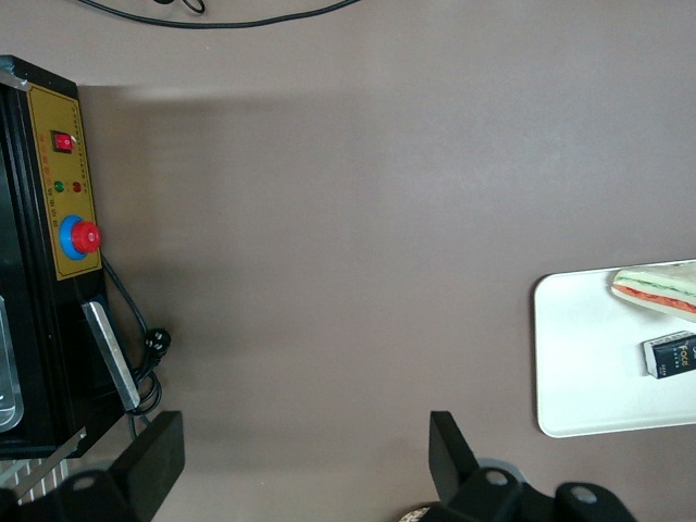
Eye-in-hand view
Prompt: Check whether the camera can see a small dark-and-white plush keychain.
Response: No.

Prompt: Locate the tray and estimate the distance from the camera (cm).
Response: (576, 360), 63 cm

